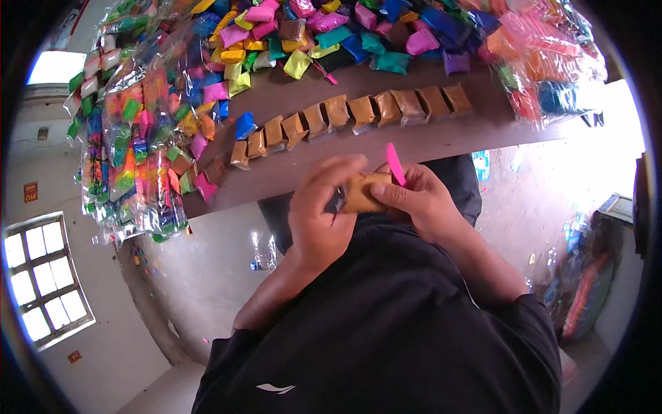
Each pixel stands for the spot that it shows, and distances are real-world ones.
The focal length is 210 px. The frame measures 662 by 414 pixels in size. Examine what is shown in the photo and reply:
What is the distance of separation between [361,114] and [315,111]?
0.084 m

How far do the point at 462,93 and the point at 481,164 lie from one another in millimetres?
763

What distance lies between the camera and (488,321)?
0.588 ft

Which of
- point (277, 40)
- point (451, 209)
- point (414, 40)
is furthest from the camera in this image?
point (277, 40)

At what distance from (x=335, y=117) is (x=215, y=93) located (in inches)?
11.56

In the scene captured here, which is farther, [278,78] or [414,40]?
[278,78]

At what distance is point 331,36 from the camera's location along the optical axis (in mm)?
298

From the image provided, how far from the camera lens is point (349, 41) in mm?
308

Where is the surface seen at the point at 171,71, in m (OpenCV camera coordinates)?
(-0.423, -0.365, 0.370)

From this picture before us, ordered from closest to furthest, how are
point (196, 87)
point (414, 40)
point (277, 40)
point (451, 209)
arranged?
point (451, 209), point (414, 40), point (277, 40), point (196, 87)

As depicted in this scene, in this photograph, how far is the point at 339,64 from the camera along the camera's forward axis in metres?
0.339

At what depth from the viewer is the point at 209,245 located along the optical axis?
1329mm

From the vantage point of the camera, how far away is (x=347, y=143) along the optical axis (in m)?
0.373

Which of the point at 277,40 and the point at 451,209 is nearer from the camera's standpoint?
the point at 451,209

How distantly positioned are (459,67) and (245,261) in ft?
4.592

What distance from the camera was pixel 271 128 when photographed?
381mm

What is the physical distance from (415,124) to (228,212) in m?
1.192

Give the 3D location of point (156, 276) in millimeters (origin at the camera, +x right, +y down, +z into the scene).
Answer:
(-1851, 764, 1651)

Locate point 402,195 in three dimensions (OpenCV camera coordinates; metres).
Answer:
(0.078, -0.011, 0.209)

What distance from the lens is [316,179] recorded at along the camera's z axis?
21.6 centimetres

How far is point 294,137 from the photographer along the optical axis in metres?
0.368

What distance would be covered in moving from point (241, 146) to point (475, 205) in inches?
20.90

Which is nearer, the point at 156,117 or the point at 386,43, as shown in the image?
the point at 386,43
